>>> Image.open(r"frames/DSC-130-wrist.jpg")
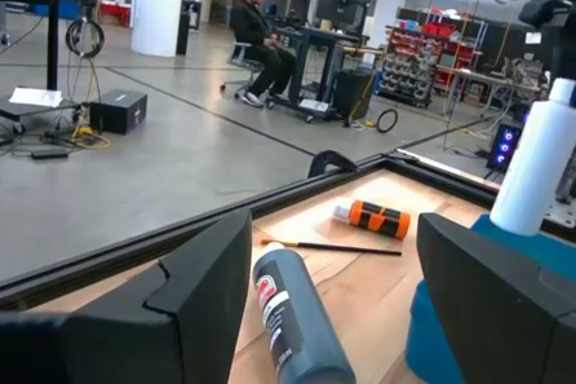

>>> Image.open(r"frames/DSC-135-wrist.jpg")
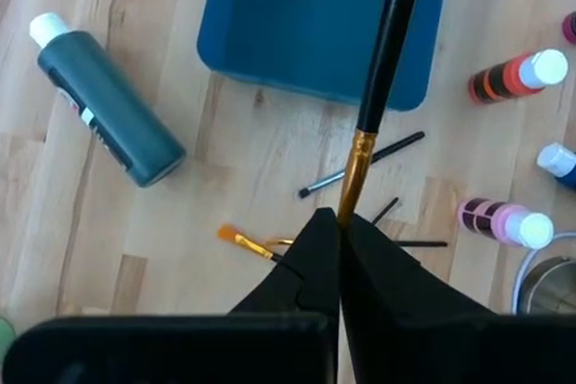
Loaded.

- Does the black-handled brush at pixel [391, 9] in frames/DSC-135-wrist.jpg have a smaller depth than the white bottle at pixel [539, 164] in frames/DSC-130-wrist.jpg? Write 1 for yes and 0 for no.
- 1
